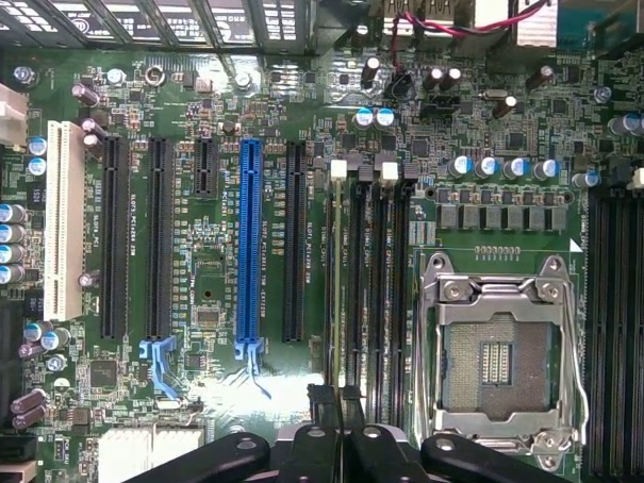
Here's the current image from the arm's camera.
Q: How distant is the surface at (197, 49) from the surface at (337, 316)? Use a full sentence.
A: Going straight from the surface at (337, 316) to the surface at (197, 49) covers 14.1 centimetres.
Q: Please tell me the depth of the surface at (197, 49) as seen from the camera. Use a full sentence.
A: From the viewpoint of this photo, the surface at (197, 49) is 19.5 centimetres away.
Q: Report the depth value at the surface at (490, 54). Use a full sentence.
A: The depth of the surface at (490, 54) is 19.6 centimetres.
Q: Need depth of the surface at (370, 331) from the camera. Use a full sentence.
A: From where the picture was taken, the surface at (370, 331) is about 19.9 centimetres away.
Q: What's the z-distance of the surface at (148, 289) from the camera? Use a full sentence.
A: The depth of the surface at (148, 289) is 19.4 centimetres.
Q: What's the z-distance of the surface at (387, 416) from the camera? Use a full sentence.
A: The scene depth at the surface at (387, 416) is 19.9 centimetres.
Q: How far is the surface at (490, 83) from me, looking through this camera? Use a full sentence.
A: Relative to the camera, the surface at (490, 83) sits at a depth of 20.4 centimetres.
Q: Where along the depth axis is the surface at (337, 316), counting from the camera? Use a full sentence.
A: From where the picture was taken, the surface at (337, 316) is about 19.4 centimetres away.
